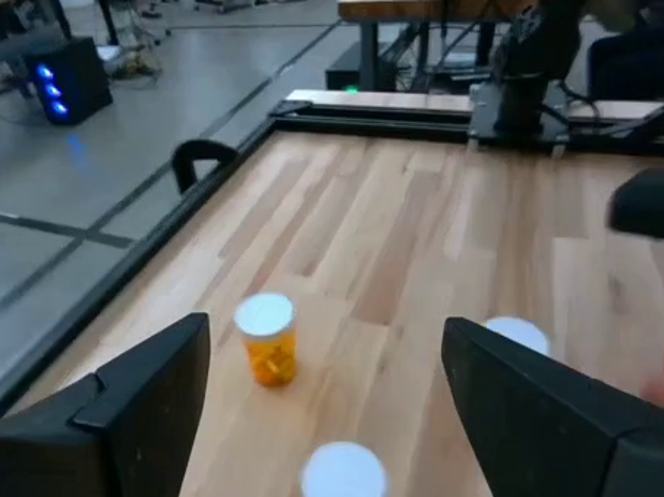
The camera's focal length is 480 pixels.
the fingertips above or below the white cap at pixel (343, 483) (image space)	Above.
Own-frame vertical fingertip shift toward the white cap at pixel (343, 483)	Down.
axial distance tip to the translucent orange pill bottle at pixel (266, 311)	22.5 cm.
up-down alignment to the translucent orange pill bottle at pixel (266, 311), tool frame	Down: 10.3 cm.
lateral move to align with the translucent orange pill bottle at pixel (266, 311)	Left: 2.9 cm.
